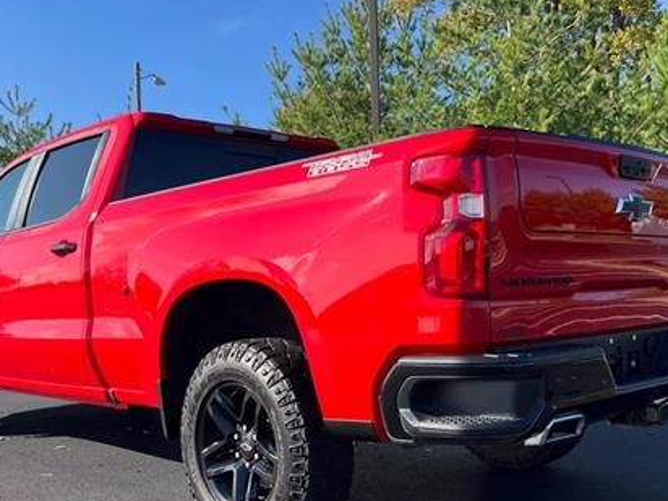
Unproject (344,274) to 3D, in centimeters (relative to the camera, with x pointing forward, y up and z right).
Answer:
(306, -9, 4)

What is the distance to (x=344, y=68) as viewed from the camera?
1827cm

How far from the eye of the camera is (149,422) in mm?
6720

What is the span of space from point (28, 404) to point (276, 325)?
5.01m

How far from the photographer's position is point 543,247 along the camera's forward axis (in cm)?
308

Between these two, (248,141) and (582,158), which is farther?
(248,141)

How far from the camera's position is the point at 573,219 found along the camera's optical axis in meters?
3.21

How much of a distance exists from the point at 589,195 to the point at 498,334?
2.64 feet

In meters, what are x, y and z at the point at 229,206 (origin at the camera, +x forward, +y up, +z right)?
(3.53, 0.18, -0.44)

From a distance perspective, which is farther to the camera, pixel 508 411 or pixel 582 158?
pixel 582 158

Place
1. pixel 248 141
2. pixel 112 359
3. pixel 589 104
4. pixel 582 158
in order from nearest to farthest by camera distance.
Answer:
pixel 582 158, pixel 112 359, pixel 248 141, pixel 589 104

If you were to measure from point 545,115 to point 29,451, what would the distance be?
10.6 m

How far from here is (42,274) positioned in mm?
4672

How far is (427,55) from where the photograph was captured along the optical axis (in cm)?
1674

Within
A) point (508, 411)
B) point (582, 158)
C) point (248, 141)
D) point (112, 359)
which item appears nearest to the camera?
point (508, 411)

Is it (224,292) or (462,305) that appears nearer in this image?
(462,305)

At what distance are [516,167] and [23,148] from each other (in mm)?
20872

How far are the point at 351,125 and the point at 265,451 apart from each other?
47.9 feet

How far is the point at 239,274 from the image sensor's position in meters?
3.45

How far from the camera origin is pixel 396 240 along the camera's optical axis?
2.90m

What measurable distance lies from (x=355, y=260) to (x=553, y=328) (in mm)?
777

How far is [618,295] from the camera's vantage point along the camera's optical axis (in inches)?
135

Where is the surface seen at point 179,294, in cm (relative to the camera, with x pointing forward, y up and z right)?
(372, -19, -69)
